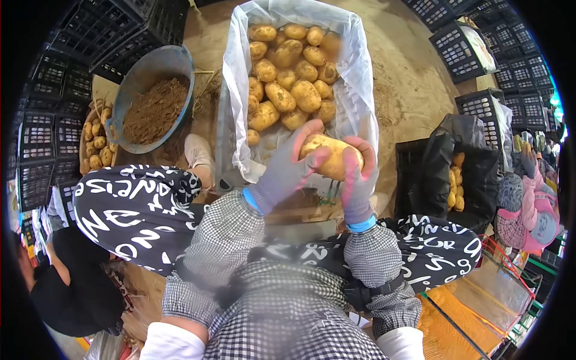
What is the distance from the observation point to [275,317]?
226mm

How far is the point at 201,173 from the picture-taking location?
1.640ft

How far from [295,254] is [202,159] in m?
0.411

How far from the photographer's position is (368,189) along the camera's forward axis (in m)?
0.299

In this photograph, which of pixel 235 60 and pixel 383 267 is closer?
pixel 383 267

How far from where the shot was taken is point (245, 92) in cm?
40.6

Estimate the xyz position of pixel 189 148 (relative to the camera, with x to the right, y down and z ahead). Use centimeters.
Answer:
(-35.9, -12.3, 57.4)

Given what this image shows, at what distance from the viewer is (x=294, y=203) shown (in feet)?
2.104

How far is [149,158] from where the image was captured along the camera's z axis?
0.609 m

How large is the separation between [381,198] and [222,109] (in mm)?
615

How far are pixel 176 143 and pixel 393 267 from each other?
78.4cm

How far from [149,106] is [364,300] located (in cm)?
89.0

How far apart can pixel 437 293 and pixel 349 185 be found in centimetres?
56.8

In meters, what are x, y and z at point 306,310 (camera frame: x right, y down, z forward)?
(0.025, 0.211, 0.255)

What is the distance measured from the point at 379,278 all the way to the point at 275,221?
44.8cm

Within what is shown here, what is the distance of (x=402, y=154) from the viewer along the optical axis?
649 mm

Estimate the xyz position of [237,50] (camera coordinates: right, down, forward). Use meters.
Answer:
(-0.127, -0.309, 0.334)

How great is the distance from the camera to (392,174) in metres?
0.688

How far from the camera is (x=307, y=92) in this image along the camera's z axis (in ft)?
1.614
